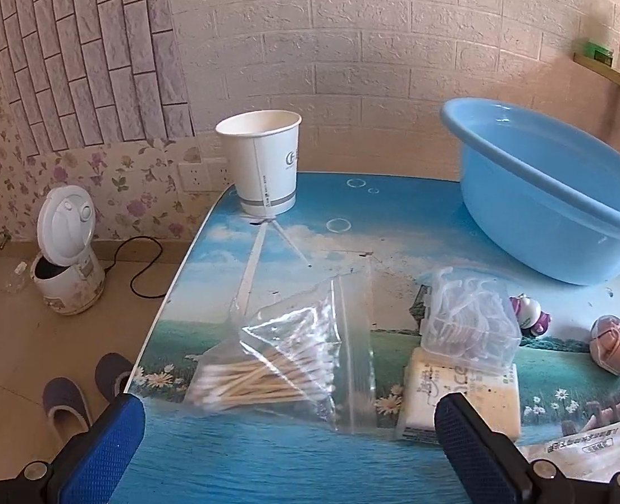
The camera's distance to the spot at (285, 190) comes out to 308 millimetres.
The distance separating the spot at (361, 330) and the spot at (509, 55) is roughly 722 millimetres.
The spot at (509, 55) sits 569 millimetres from the camera.
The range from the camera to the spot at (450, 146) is 743 millimetres.
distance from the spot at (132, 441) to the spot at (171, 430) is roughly 90 millimetres
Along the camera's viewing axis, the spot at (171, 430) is 161 millimetres out.
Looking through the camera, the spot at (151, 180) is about 907 millimetres away.
